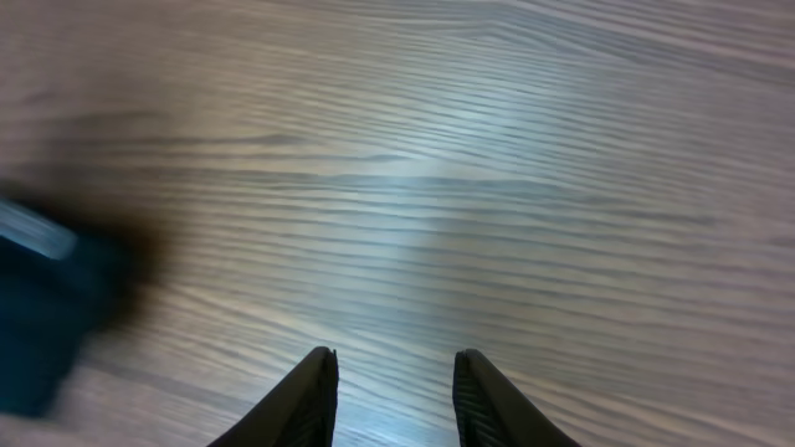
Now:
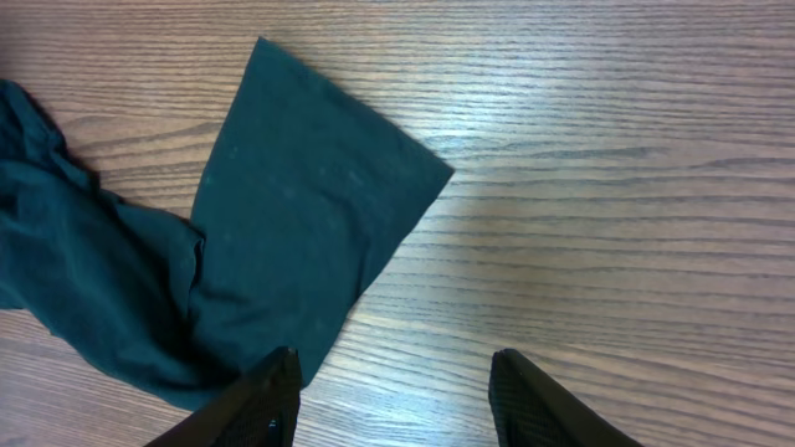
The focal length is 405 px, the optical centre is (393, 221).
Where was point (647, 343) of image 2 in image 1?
[694, 401]
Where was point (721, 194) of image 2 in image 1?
[778, 269]
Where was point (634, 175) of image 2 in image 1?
[700, 242]
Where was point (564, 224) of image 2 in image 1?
[629, 279]
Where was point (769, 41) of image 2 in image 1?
out of view
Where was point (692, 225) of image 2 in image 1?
[748, 294]
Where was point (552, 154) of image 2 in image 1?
[626, 212]
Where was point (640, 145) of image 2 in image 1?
[709, 215]
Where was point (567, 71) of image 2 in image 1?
[649, 137]
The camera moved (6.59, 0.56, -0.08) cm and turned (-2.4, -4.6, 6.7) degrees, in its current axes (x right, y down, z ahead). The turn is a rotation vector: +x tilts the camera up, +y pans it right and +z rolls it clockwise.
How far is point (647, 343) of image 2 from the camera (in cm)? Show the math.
In image 1: (694, 401)
Lens distortion: small
Without the rotation = (694, 401) rotated by (2.4, 4.6, -6.7) degrees = (762, 353)
Parallax in x = 762 - 647 = 115 px
Pixels from centre = 762 - 393 = 369 px
Depth = (focal length × move right - pixels from centre × move ahead) / parallax = (405 × 6.59 - 369 × (-0.08)) / 115 = (2668.95 - (-29.52)) / 115 = 2698.47 / 115 = 23.5 cm
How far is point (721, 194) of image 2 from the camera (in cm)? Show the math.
In image 1: (778, 269)
Lens distortion: small
Without the rotation = (778, 269) rotated by (2.4, 4.6, -6.7) degrees = (847, 204)
Parallax in x = 847 - 721 = 126 px
Pixels from centre = 847 - 393 = 454 px
Depth = (focal length × move right - pixels from centre × move ahead) / parallax = (405 × 6.59 - 454 × (-0.08)) / 126 = (2668.95 - (-36.32)) / 126 = 2705.27 / 126 = 21.5 cm
